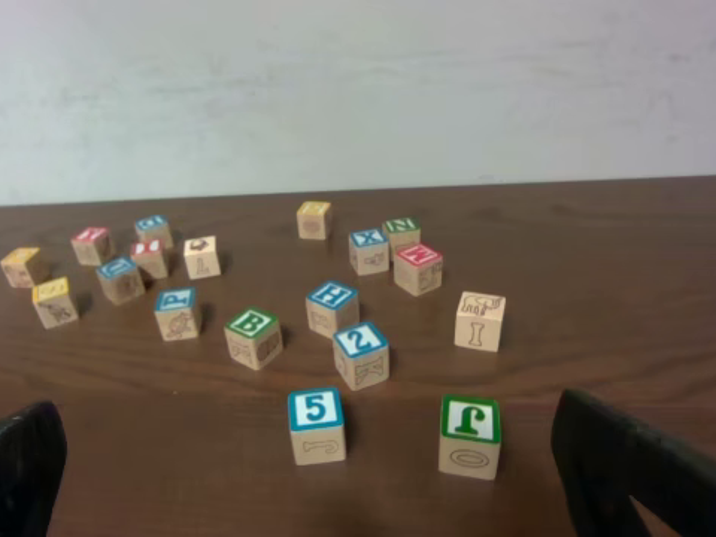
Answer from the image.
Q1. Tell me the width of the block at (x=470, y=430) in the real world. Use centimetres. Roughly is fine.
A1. About 3 cm.

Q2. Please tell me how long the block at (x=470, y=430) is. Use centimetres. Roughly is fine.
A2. About 4 cm.

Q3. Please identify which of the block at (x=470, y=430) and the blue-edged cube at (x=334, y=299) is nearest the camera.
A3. The block.

